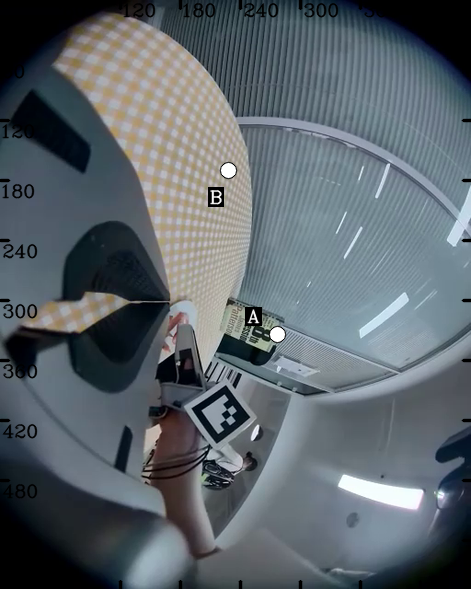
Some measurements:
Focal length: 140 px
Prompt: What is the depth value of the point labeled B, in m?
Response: Approx. 0.237 m

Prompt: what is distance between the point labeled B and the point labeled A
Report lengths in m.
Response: Approx. 0.565 m

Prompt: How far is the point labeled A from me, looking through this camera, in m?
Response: Approx. 0.556 m

